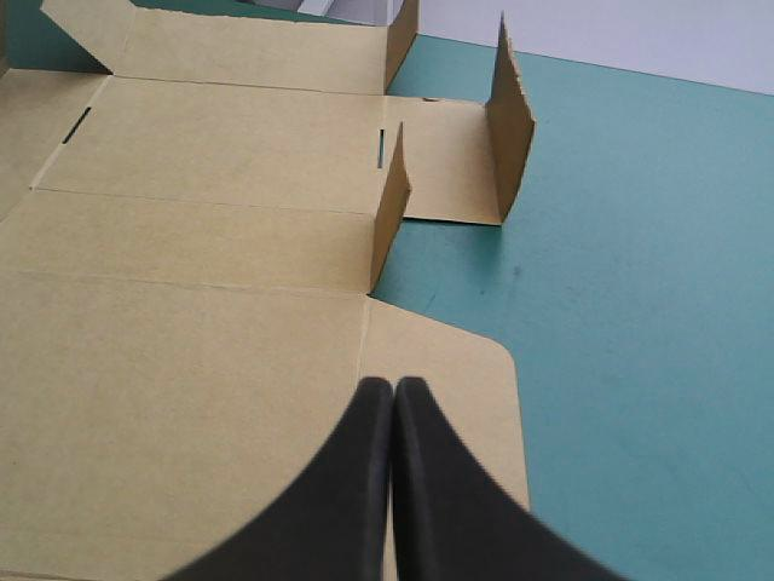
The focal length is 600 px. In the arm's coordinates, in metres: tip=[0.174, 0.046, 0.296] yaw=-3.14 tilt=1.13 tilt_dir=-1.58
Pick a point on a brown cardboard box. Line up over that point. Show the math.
Brown cardboard box: pixel (195, 248)
Spot straight below the gripper: below the image
Gap right in the image ≈ -0.136 m
Gap up in the image ≈ 0.252 m
Image right, in the arm's axes = (cos(yaw), sin(yaw)) = (cos(-3.14), sin(-3.14)) = (-1.000, -0.002)
Image up, in the arm's axes = (-sin(yaw), cos(yaw)) = (0.002, -1.000)
Move = gap right × image right + gap up × image up = -0.136 × (-1.000, -0.002) + 0.252 × (0.002, -1.000) = (0.137, -0.252) m
Goal = tip + move = (0.174, 0.046) + (0.137, -0.252) = (0.311, -0.206) m
Length of the move = √(0.137² + (-0.252)²) = 0.287 m
Lined up before the move (within 0.02 m)? 0.287 ≥ 0.02, so no
